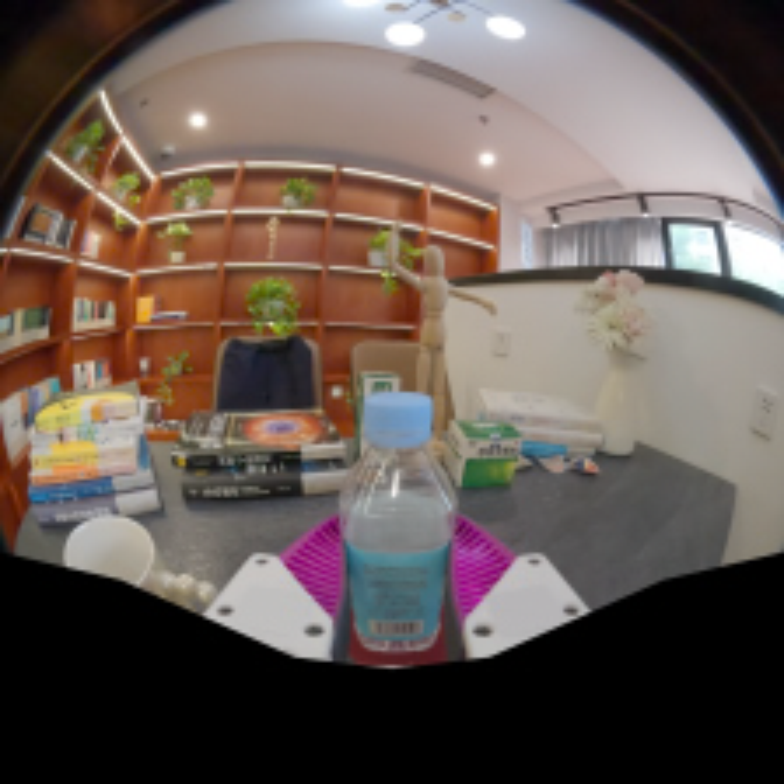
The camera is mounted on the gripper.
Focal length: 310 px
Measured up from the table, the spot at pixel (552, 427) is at 5.4 cm.
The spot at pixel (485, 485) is 0.0 cm above the table.
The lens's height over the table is 20.4 cm.
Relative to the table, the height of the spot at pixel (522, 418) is 6.6 cm.
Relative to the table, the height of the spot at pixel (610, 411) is 8.3 cm.
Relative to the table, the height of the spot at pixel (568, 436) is 4.2 cm.
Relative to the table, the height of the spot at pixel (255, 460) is 3.2 cm.
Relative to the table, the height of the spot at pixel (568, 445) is 2.6 cm.
